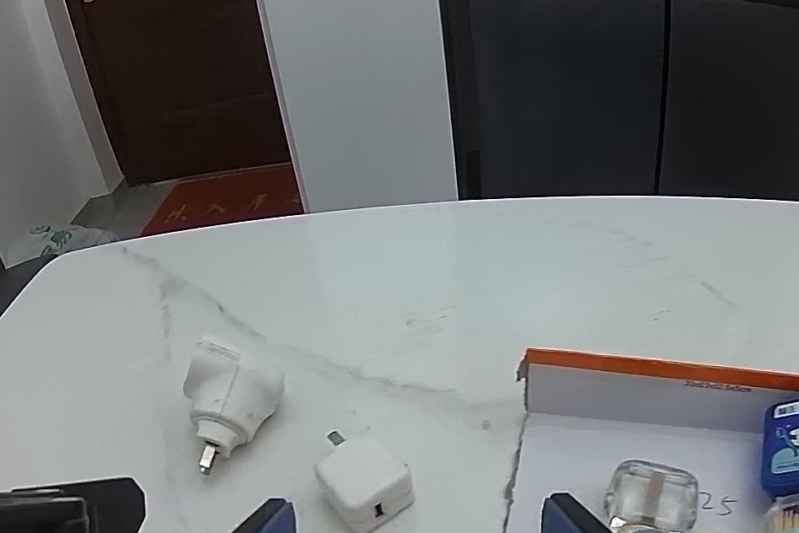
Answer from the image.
- Should a centred tool travel away from or towards the left side of the frame to grab the white plug adapter?
- towards
- Treated as a south-up map, would the white plug adapter lie to the north of the square white charger?
- no
- A scan reads the image's pixels row by row starting from the bottom. Which does it reach first, the square white charger or the white plug adapter?
- the square white charger
- If you walked around to the far side and faced the camera, would the white plug adapter be on your left or right relative to the square white charger?
- right
